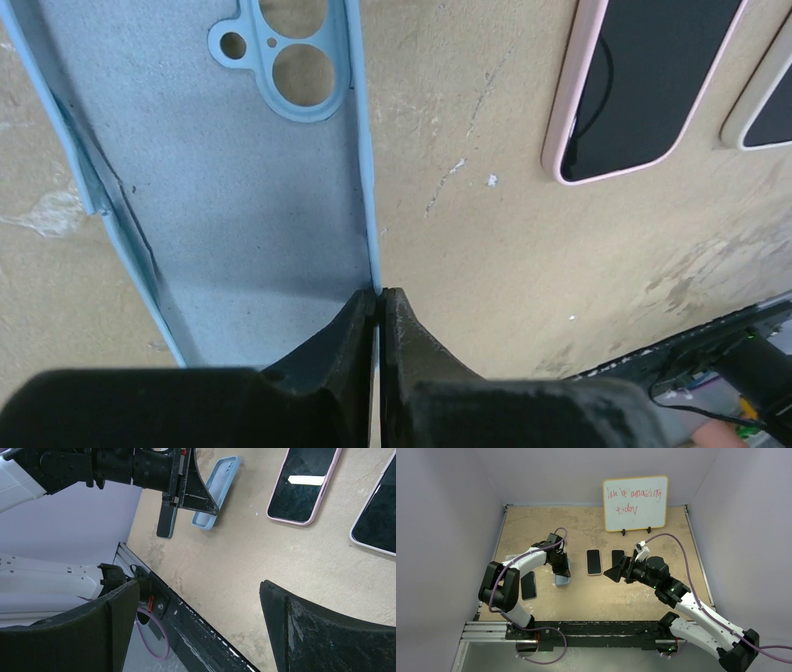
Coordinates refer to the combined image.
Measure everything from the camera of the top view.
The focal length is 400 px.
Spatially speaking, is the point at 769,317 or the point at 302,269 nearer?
the point at 302,269

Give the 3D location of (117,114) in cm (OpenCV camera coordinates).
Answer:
(-7.8, -3.1, 10.8)

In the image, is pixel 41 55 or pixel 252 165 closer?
pixel 41 55

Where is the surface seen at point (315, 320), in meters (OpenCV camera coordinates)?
(-0.038, 0.041, 0.178)

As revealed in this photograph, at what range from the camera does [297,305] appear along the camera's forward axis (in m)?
0.170

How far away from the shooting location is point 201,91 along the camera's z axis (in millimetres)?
112

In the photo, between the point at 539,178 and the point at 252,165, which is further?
the point at 539,178

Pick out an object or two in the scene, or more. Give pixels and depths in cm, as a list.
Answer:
- case (234,187): 13.2 cm

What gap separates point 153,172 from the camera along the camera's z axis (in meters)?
0.121

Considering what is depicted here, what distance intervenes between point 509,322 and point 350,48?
0.203 metres

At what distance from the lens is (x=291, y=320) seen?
0.569 ft

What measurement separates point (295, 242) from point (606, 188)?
0.165m

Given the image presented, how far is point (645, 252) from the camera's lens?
27.5 cm

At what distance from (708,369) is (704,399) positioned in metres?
0.149

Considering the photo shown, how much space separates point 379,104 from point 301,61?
0.030 m

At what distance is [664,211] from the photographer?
0.830ft

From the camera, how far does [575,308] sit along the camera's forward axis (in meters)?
0.286

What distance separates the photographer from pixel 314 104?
128 mm
